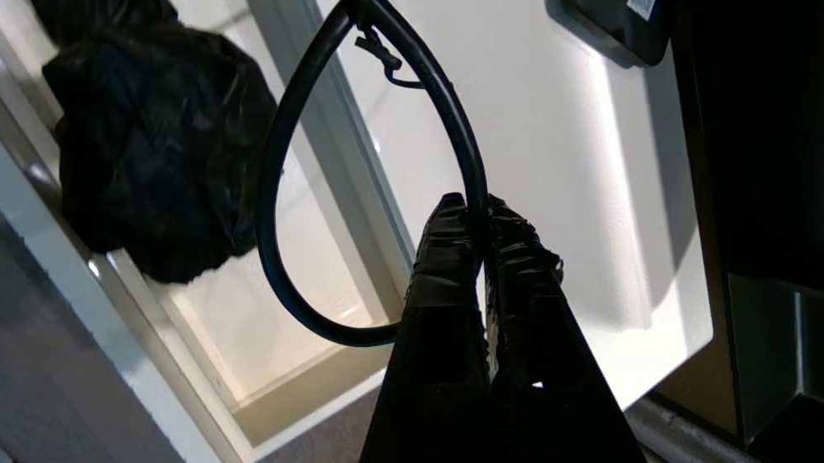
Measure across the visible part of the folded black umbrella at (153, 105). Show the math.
Real span ≈ 13.2 cm
Endpoints: (59, 123), (267, 85)
Span in pixels = √((267 − 59)² + (123 − 85)²) = 211 px
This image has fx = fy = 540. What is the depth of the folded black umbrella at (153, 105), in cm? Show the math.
Depth = focal length × real span ÷ span in pixels = 540 × 13.2 ÷ 211 = 33.8 cm
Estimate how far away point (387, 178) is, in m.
0.366
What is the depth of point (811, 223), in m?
0.505
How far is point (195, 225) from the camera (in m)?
0.351
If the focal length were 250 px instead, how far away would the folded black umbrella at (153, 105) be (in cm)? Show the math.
Depth = focal length × real span ÷ span in pixels = 250 × 13.2 ÷ 211 = 15.6 cm
